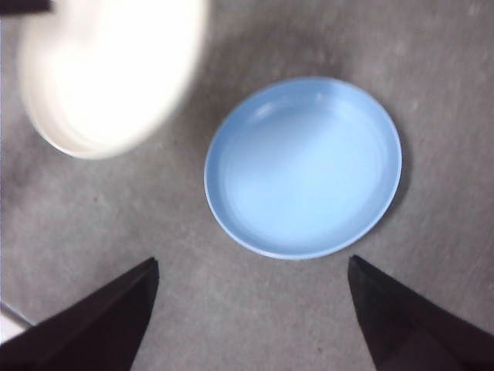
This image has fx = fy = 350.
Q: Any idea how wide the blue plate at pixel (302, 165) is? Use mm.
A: Roughly 198 millimetres.
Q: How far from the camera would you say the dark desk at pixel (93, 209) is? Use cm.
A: Close to 43.2 centimetres.
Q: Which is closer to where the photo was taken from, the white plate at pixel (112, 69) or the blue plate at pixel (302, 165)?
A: The white plate, I think.
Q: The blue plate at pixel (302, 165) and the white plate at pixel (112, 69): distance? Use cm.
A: I get 20.5 centimetres.
